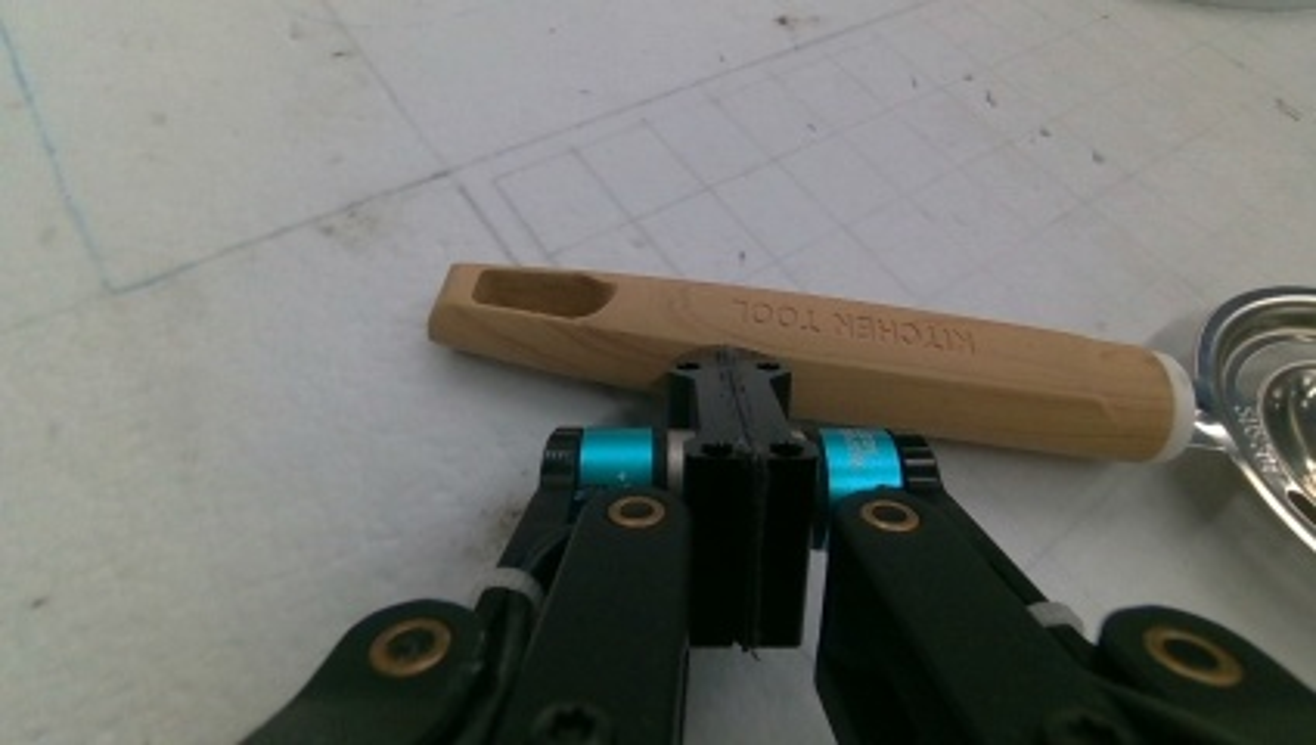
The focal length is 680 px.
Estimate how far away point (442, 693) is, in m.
0.050
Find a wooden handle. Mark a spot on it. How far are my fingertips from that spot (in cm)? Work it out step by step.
Where the fingertips would meet: pixel (715, 416), depth ≈ 11.4 cm
Wooden handle: pixel (945, 377), depth ≈ 10.2 cm
Ahead = object depth − fingertip depth = 10.2 − 11.4 = -1.2 cm
Right of the fingertips ≈ 3.4 cm
Down from the fingertips ≈ -0.7 cm
Distance = √(ahead² + right² + down²) = √((-1.2)² + 3.4² + (-0.7)²) = 3.7 cm
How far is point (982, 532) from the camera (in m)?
0.072
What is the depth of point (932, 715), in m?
0.050
